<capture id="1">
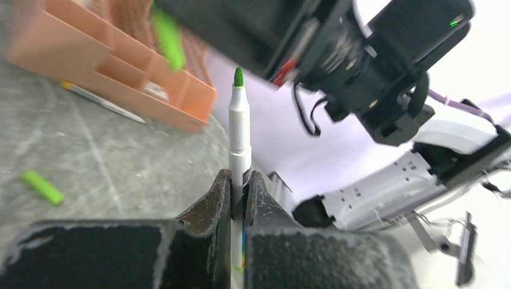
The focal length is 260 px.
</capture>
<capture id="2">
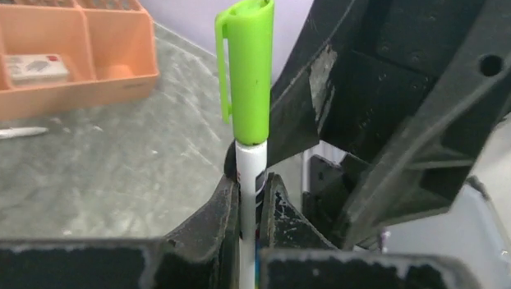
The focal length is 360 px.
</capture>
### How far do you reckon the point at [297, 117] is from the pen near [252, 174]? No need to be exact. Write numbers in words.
four centimetres

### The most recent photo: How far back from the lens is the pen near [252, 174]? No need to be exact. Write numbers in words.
twelve centimetres

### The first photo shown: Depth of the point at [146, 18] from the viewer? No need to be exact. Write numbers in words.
fifty centimetres

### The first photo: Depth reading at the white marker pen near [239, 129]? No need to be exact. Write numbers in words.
eleven centimetres

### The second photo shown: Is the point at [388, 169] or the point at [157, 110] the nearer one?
the point at [388, 169]

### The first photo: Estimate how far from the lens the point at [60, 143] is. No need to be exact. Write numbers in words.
thirty-one centimetres

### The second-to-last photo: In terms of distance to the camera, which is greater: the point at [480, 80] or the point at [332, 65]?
the point at [480, 80]

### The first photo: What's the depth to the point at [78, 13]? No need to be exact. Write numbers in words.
thirty-five centimetres

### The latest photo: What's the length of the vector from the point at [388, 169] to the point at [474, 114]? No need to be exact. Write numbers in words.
six centimetres

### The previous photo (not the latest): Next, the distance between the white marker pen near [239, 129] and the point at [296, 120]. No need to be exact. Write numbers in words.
sixty-seven centimetres

